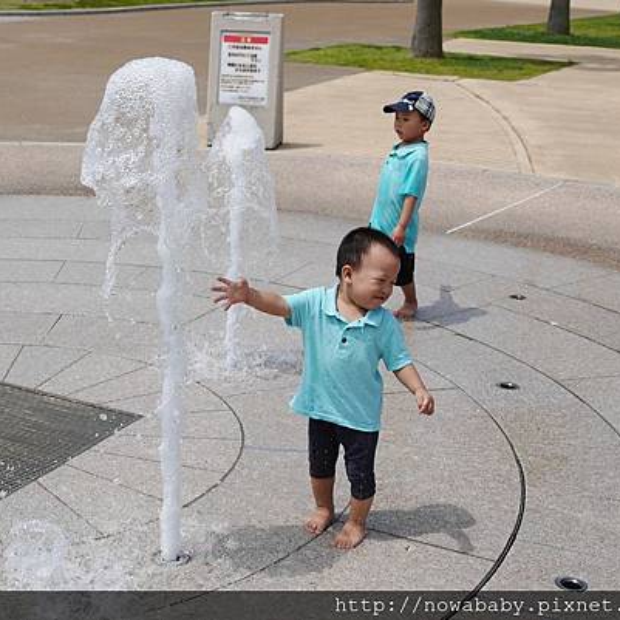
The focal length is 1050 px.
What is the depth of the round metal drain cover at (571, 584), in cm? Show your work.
Edges: (555, 582), (588, 585)
Actual span ~ 13.7 cm
Span in the image = sqrt((588 - 555)**2 + (585 - 582)**2) = 33 px
Distance from the camera = focal length * actual span / span in the image = 1050 * 13.7 / 33 = 435.9 cm
